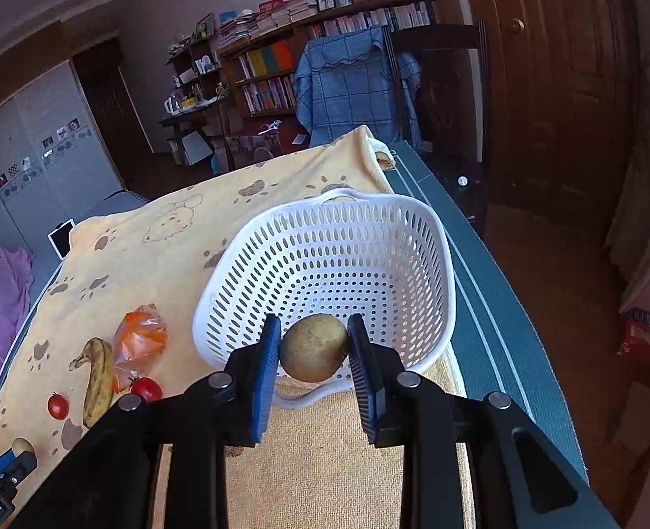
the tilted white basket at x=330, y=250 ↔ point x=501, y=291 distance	0.163 meters
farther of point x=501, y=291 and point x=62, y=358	point x=62, y=358
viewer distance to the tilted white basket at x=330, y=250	0.278 meters
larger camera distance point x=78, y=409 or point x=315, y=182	point x=315, y=182
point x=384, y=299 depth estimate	0.257 meters
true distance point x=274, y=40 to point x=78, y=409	1.929 meters
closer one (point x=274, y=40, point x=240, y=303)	point x=240, y=303
